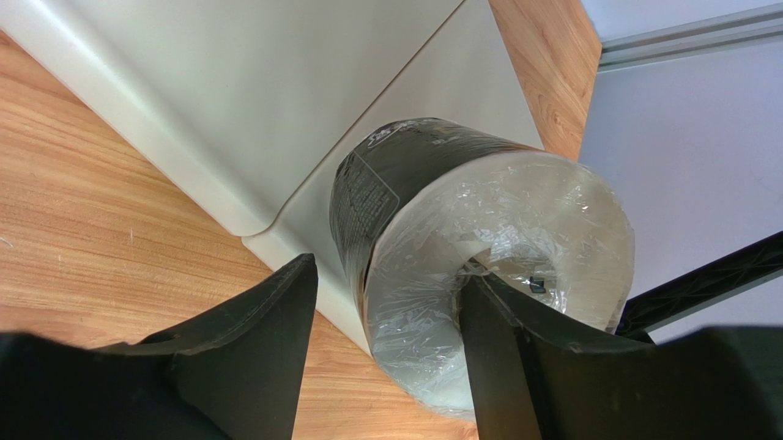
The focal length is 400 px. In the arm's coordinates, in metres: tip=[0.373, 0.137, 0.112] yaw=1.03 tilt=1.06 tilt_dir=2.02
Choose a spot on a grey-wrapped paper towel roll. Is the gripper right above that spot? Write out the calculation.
Grey-wrapped paper towel roll: pixel (452, 196)
Spot straight below the gripper: (384, 263)
Offset right in the image ≈ -0.002 m
Offset up in the image ≈ 0.025 m
Image right, in the arm's axes = (cos(yaw), sin(yaw)) = (cos(1.03), sin(1.03)) = (0.515, 0.857)
Image up, in the arm's axes = (-sin(yaw), cos(yaw)) = (-0.857, 0.515)
Move = offset right × image right + offset up × image up = -0.002 × (0.515, 0.857) + 0.025 × (-0.857, 0.515) = (-0.022, 0.011) m
New position = tip + move = (0.373, 0.137) + (-0.022, 0.011) = (0.351, 0.148) m
Distance to move = √((-0.022)² + 0.011²) = 0.025 m
Lined up (within 0.02 m)? 0.025 ≥ 0.02, so no
